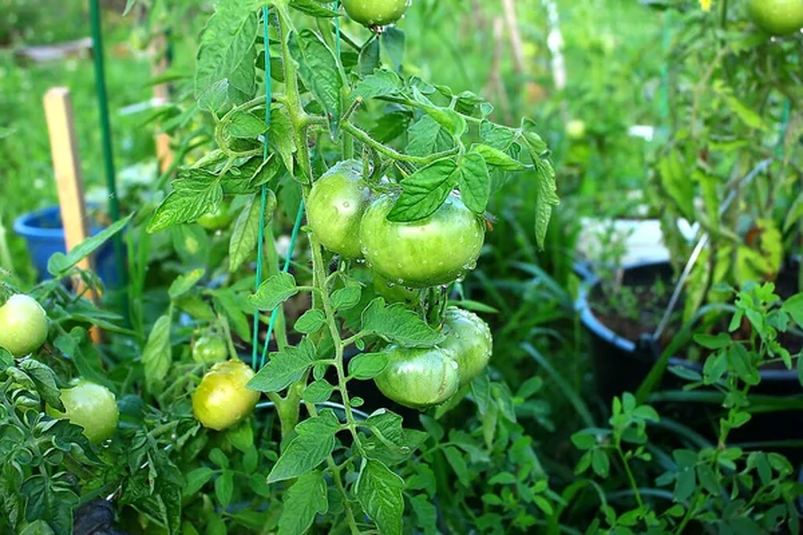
How long would the small green tomato at 419,376 be if I held it up to a ruler, in cm?

approx. 6.1 cm

Actual length of the large green tomato at 422,244, please. Give it in cm.

approx. 8.1 cm

Along the viewing direction, how far away is the large green tomato at 422,244, in cm?

approx. 87.4 cm

Find the depth of the tomato leaf at 319,72. Give it in cm.

approx. 90.8 cm

